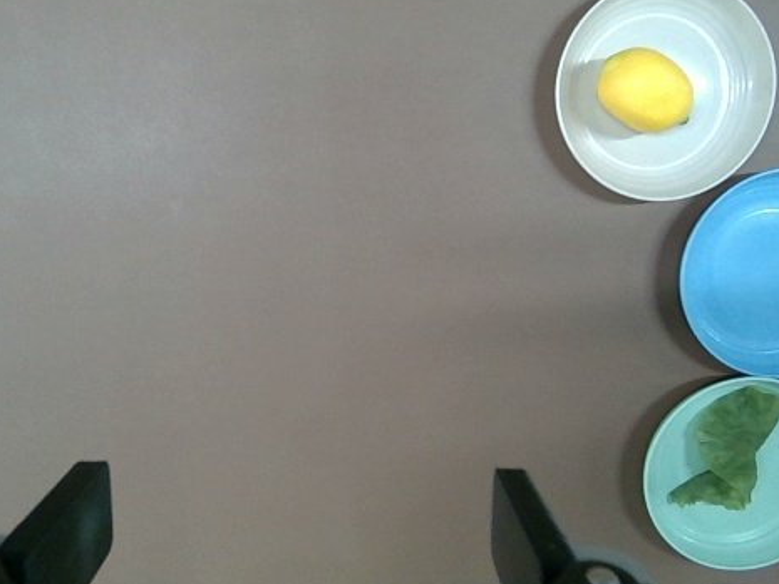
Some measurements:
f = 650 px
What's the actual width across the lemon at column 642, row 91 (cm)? 8.1 cm
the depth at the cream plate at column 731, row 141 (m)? 0.585 m
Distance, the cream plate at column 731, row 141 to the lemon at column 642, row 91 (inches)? 4.8 in
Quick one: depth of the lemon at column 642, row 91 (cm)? 53.3 cm
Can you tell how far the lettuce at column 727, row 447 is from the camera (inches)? 24.7 in
